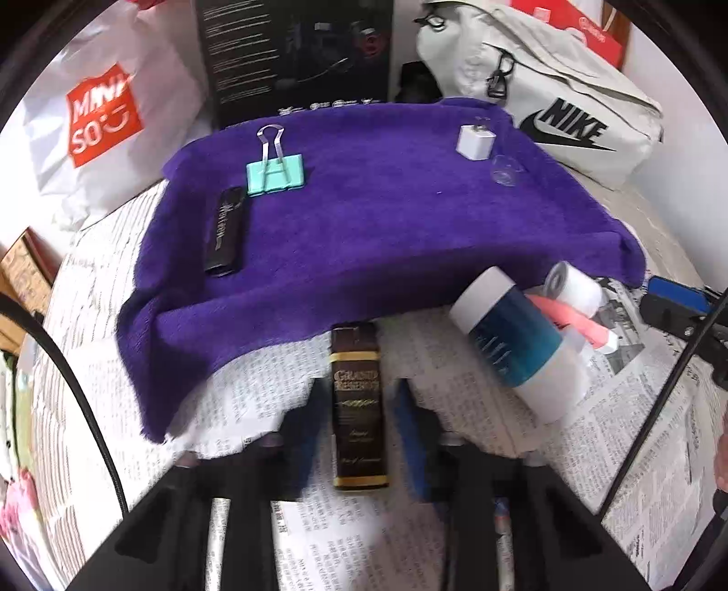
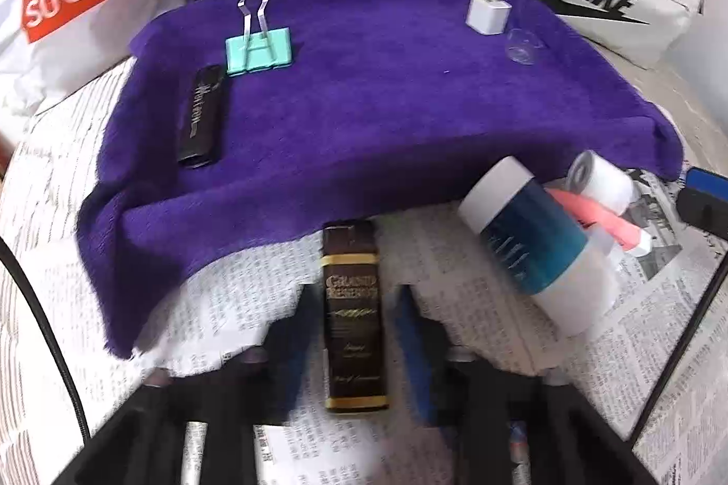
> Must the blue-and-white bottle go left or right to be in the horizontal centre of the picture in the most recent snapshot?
left
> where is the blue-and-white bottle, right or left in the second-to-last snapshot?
right
